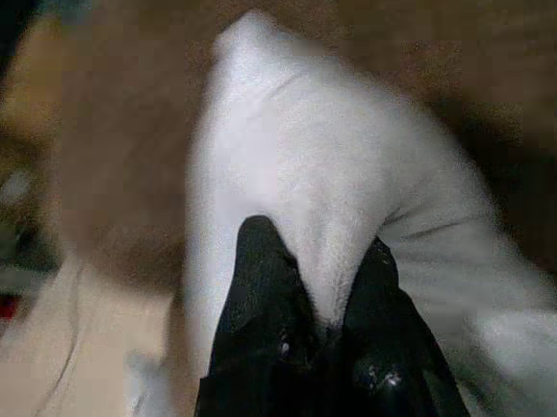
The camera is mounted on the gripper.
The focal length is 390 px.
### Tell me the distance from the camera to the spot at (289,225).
The camera is 0.073m from the spot at (289,225).

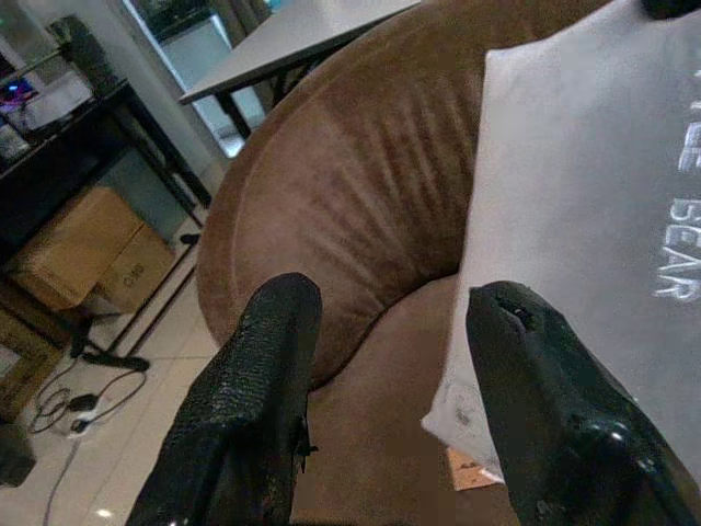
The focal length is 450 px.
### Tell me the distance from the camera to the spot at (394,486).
The camera is 0.512m from the spot at (394,486).

